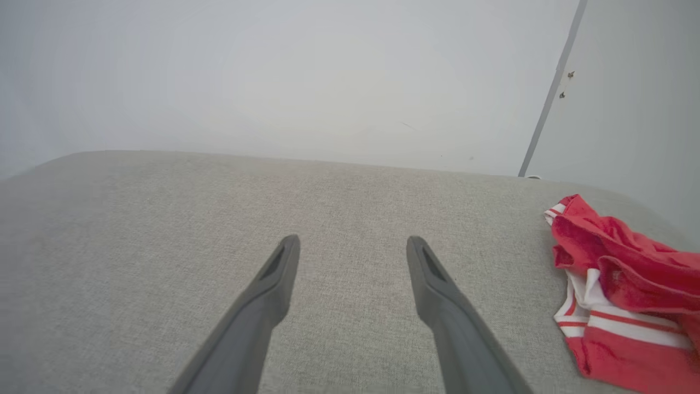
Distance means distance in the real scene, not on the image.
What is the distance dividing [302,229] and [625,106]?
626 mm

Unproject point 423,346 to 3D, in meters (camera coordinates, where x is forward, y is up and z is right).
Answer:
(0.183, -0.101, 0.051)

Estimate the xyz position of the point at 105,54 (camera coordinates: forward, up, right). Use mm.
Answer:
(594, 332, -560)

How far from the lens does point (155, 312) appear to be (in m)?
0.207

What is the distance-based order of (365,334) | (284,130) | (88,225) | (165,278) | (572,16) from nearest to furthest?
1. (365,334)
2. (165,278)
3. (88,225)
4. (572,16)
5. (284,130)

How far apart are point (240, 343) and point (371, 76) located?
52.8cm

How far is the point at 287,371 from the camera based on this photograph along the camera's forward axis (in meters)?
0.173

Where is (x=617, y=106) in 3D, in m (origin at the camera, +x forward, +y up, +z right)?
(0.477, 0.170, 0.497)

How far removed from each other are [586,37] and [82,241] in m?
0.768

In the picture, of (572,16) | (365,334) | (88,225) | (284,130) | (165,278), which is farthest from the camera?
(284,130)

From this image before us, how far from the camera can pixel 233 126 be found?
24.77 inches

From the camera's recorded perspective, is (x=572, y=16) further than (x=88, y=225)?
Yes

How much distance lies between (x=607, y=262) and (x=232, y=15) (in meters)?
0.647

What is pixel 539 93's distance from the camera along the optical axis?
1.579 feet

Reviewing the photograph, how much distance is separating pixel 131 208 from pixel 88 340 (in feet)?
0.567

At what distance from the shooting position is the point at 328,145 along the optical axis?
1.999 feet

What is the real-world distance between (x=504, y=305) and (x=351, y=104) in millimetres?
454

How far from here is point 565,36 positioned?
42.9 cm

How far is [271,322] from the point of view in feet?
0.260

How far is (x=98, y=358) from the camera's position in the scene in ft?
0.599

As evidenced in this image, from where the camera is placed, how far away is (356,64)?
1.671 feet

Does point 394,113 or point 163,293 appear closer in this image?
point 163,293

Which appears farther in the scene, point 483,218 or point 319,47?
point 319,47
